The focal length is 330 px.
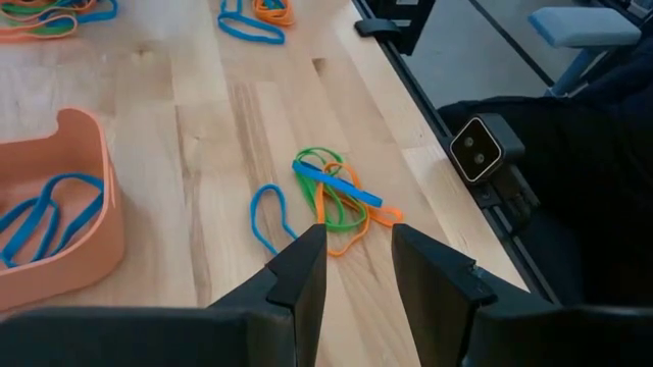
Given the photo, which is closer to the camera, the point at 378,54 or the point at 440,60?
the point at 378,54

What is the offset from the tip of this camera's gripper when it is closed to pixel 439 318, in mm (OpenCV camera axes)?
(14, 10, -38)

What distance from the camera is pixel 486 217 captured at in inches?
10.90

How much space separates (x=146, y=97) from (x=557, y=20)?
55.6 centimetres

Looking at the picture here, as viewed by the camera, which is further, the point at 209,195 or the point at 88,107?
the point at 88,107

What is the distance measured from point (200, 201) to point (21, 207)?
0.354ft

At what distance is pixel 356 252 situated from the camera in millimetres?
240

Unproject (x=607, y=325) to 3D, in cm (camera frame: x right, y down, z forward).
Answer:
(2.9, 1.5, 3.4)

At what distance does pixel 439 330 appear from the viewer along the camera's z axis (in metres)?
0.072

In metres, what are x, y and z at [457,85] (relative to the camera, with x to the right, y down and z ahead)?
(0.669, -0.529, 1.716)

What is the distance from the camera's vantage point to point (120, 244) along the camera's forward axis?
0.198 meters

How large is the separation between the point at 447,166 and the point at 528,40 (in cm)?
237.4

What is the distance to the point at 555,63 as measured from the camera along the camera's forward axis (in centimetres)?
202.5

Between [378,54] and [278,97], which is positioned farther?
[378,54]

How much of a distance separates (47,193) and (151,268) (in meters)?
0.086

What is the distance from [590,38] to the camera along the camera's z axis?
48.6 cm

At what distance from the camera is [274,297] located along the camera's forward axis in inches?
2.40

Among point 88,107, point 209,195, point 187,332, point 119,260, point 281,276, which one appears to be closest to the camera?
point 187,332

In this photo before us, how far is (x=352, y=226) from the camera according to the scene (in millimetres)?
244

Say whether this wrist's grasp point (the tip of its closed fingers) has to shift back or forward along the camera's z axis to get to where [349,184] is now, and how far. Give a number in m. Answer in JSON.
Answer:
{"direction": "forward", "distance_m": 0.137}

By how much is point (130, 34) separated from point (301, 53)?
17.3 centimetres

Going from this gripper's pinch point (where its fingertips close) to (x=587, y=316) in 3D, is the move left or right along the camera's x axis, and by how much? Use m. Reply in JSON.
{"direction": "right", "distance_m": 0.018}

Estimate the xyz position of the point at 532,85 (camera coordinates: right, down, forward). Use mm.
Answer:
(1145, -573, 1850)

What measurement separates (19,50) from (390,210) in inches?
13.92

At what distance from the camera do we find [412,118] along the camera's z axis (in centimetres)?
33.0

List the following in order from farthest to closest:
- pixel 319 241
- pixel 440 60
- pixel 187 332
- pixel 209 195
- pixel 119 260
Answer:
pixel 440 60
pixel 209 195
pixel 119 260
pixel 319 241
pixel 187 332

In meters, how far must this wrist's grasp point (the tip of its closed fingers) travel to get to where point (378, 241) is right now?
0.143
